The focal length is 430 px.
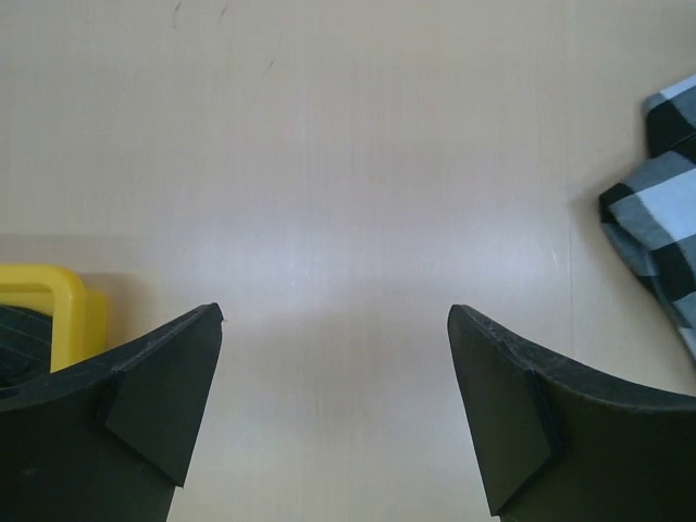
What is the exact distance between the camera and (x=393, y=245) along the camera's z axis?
0.303 metres

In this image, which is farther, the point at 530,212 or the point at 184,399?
the point at 530,212

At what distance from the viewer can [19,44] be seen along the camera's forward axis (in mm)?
306

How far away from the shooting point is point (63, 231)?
11.66 inches

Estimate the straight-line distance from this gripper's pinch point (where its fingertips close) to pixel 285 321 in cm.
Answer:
15.4

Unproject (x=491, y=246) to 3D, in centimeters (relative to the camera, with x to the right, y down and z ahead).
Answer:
(10.1, -1.5, 30.6)

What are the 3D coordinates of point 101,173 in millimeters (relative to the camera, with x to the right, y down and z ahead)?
(-178, -67, 300)

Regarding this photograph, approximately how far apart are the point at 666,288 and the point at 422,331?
16.3cm

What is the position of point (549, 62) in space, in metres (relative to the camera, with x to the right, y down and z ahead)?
(0.150, -0.155, 0.318)

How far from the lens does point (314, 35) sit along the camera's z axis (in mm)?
314

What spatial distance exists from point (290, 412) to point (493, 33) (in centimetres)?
31.5

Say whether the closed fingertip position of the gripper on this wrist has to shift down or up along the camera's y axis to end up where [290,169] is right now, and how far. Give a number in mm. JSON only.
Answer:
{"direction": "up", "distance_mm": 86}

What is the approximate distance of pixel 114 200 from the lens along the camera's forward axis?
0.981 ft

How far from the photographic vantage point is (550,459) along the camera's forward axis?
0.251 ft

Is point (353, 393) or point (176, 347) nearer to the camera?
point (176, 347)

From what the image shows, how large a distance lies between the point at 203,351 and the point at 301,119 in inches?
8.66

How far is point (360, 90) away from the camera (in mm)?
311

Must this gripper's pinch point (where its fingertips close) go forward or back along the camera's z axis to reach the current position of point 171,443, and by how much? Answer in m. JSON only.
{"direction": "back", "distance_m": 0.040}

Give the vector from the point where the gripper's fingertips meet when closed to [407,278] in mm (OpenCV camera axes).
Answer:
(46, -8, 152)

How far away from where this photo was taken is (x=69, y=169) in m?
0.300

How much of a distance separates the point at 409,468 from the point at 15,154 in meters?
0.354

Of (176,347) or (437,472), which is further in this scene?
(437,472)

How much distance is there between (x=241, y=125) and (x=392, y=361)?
200mm

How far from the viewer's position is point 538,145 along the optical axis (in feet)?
1.026
